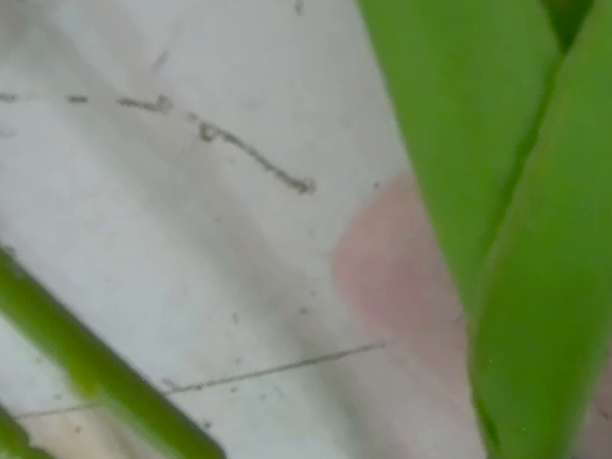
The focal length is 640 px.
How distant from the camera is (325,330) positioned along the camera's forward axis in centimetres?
10.2

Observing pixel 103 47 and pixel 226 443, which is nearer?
pixel 103 47

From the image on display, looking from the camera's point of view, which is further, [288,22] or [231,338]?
[231,338]

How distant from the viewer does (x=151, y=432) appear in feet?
0.407

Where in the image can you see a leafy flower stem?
[532,267]

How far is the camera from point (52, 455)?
136 millimetres

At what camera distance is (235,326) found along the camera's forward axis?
0.355ft

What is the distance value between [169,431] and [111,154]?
0.045 m

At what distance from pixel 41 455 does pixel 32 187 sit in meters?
0.048

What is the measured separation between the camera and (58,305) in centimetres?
12.1

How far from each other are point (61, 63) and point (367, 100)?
0.144 feet

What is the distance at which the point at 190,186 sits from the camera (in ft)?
0.332

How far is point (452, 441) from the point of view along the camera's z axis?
100 millimetres

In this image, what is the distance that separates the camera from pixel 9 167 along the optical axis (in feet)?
0.372

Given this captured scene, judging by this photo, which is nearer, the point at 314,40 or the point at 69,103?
the point at 314,40

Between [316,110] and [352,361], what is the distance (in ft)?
0.119

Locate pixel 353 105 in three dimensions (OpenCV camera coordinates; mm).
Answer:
(6, -15, 85)

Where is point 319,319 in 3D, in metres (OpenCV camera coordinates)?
(0.003, 0.012, 0.101)
